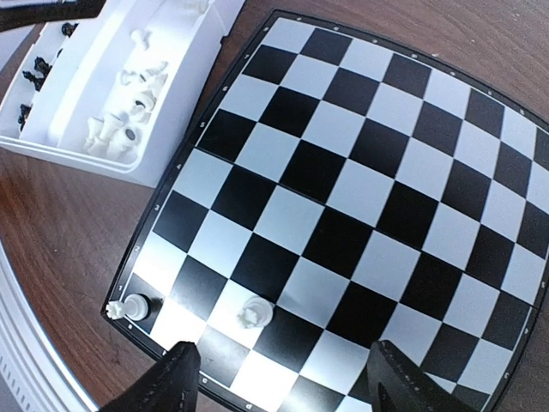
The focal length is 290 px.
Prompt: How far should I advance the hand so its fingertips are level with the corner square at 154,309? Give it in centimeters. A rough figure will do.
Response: 7 centimeters

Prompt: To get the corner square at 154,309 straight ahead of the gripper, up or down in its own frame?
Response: down

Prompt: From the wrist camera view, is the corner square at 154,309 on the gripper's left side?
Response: yep

